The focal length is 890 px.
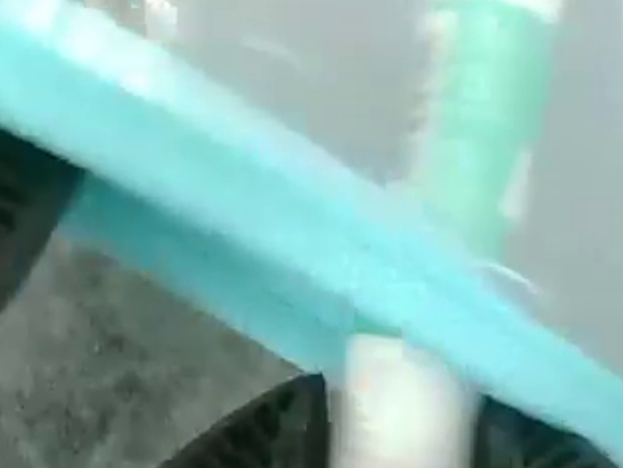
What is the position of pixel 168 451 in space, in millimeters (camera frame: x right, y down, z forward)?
(-37, 56, 235)

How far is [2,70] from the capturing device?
5.31 inches

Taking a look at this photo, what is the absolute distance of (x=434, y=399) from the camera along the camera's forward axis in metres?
0.12

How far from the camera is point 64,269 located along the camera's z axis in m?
0.23

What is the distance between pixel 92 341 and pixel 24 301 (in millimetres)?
19

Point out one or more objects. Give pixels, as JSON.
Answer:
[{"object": "green glue stick", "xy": [480, 84]}]

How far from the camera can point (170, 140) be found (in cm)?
13.3

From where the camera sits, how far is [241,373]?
9.11 inches

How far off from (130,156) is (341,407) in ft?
0.15

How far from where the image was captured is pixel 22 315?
23.4cm

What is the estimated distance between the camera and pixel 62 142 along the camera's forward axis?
135mm

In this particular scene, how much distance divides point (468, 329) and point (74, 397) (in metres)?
0.14

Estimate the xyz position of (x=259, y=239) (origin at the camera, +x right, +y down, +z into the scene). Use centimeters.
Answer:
(-0.7, 0.1, 12.8)

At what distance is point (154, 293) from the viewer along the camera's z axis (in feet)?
0.76
